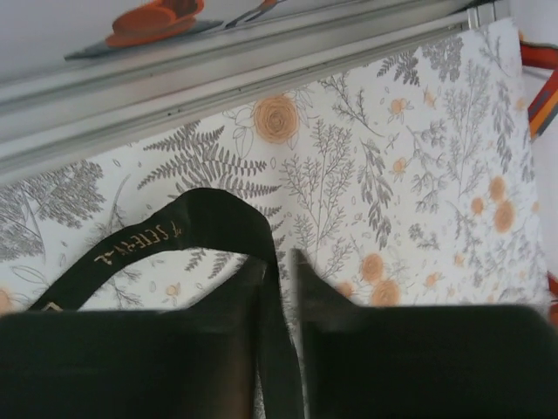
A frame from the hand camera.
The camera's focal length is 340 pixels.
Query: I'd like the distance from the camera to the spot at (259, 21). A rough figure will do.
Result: Relative to the camera, the spot at (259, 21) sits at a depth of 30 cm.
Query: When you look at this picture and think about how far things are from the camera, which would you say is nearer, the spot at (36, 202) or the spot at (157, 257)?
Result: The nearer to the camera, of the spot at (36, 202) and the spot at (157, 257), is the spot at (36, 202).
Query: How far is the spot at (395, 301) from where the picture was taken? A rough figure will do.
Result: Relative to the camera, the spot at (395, 301) sits at a depth of 37 cm.
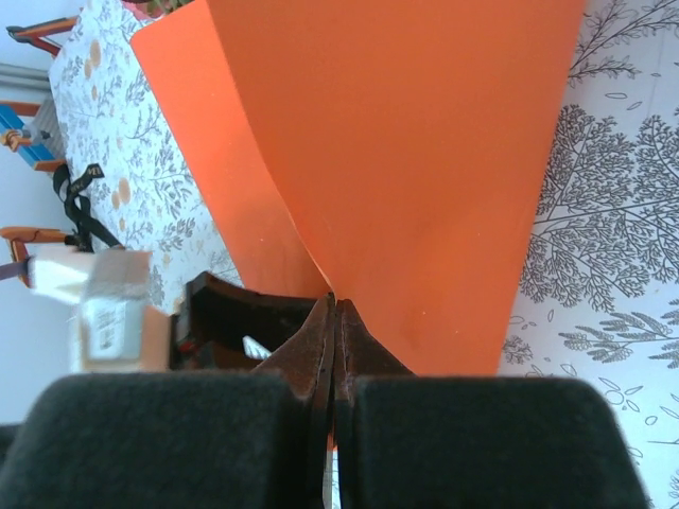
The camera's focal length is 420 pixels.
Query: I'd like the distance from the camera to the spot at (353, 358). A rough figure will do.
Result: Relative to the camera, the spot at (353, 358) sits at a depth of 9 cm.
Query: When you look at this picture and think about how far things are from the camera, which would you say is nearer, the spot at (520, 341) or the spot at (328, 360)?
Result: The nearer to the camera, of the spot at (520, 341) and the spot at (328, 360), is the spot at (328, 360).
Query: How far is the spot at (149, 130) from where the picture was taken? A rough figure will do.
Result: Relative to the camera, the spot at (149, 130) sits at a depth of 52 cm.
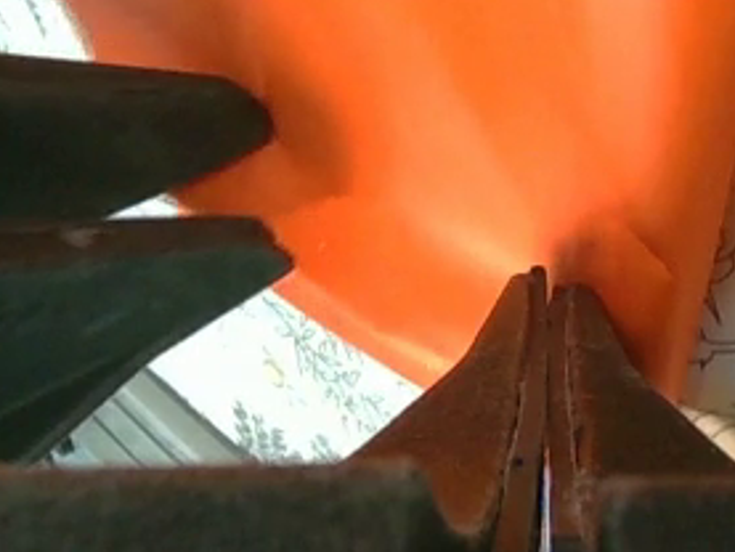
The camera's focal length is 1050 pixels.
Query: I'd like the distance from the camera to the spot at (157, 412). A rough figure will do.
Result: Relative to the camera, the spot at (157, 412) sits at a depth of 37 cm.
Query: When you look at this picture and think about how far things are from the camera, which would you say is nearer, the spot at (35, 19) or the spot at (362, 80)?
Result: The nearer to the camera, of the spot at (35, 19) and the spot at (362, 80), is the spot at (362, 80).
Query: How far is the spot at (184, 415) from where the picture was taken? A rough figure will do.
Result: Relative to the camera, the spot at (184, 415) sits at a depth of 35 cm.
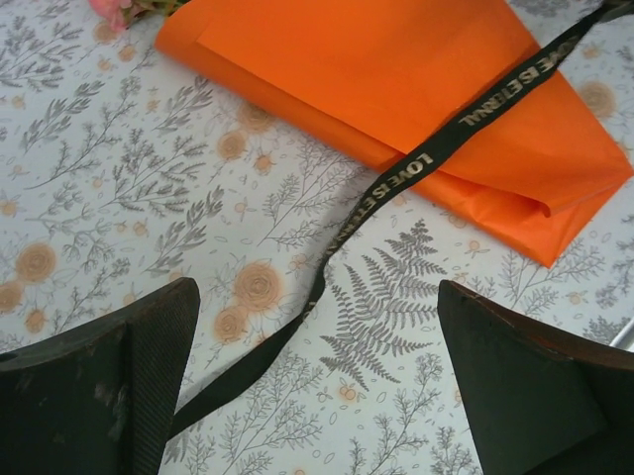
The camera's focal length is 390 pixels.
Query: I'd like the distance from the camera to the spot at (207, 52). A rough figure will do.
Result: Relative to the camera, the spot at (207, 52) sits at a depth of 34 cm.
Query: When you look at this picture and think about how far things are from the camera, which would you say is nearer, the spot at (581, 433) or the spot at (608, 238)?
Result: The nearer to the camera, of the spot at (581, 433) and the spot at (608, 238), is the spot at (581, 433).
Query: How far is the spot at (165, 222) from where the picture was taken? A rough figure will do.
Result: Relative to the camera, the spot at (165, 222) sits at a depth of 38 cm.
